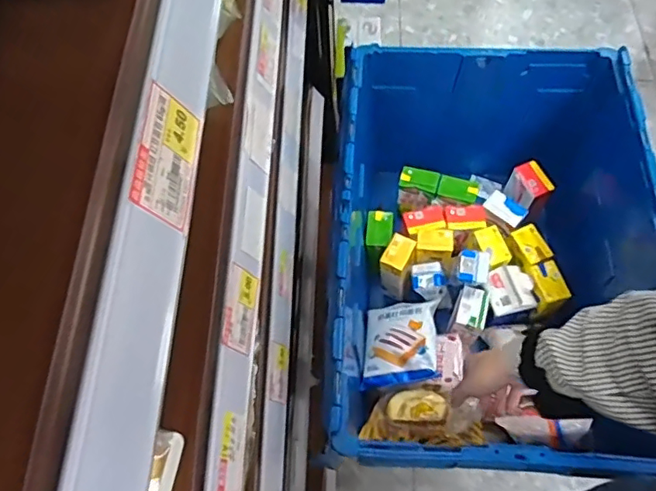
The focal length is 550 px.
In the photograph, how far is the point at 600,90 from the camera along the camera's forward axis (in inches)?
33.82

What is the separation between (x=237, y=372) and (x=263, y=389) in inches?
7.84

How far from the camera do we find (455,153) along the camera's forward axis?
102.1 cm

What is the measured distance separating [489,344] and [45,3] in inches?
30.43

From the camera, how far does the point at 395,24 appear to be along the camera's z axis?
1848mm

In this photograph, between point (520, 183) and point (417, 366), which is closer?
point (417, 366)

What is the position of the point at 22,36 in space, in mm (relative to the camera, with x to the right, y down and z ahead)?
(-170, -117, 307)

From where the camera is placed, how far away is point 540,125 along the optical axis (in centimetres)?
93.2

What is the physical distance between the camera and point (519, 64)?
33.11 inches

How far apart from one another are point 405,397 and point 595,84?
1.845 feet

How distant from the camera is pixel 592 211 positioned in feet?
2.98

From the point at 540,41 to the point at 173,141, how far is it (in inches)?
72.02

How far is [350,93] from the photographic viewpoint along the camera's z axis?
30.78 inches

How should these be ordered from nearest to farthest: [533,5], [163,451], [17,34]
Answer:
[17,34] → [163,451] → [533,5]

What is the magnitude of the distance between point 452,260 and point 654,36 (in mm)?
1418

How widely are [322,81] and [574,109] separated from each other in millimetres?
516

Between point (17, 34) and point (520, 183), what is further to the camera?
point (520, 183)

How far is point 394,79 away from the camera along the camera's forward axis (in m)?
0.88

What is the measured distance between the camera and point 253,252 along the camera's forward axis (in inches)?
18.73

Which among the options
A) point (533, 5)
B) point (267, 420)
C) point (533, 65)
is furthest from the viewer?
point (533, 5)

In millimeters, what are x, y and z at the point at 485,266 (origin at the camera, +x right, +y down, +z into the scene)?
(233, 30, 816)

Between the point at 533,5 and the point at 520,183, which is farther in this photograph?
the point at 533,5

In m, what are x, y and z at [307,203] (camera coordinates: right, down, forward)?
(-0.040, -0.082, 1.069)
